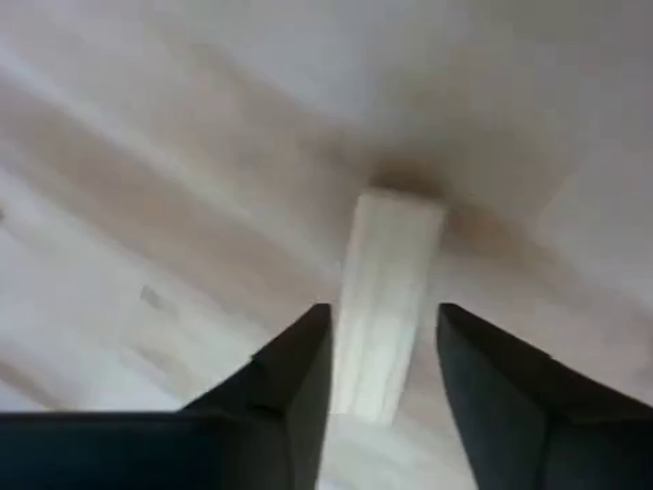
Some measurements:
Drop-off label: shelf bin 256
<question>Please report how much more distance separates the camera from the spot at (x=271, y=252) than from the spot at (x=472, y=56). Use cm. A rough figure will do. Digits only.</question>
<answer>4</answer>
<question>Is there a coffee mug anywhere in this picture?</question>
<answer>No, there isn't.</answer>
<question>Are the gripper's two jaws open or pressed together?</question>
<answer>The two jaws are open, with a gap between them.</answer>
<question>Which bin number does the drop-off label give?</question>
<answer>The label gives bin number 256.</answer>
<question>Is the point seen at (x=389, y=274) or is the spot at (x=143, y=291) the farther one from the camera?</question>
<answer>spot at (x=143, y=291)</answer>
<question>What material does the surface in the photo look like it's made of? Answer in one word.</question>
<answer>Wood</answer>
<question>For the log: distance between the point seen at (x=389, y=274) and the spot at (x=242, y=380) in cm? A rough figure will do. Digits only.</question>
<answer>7</answer>
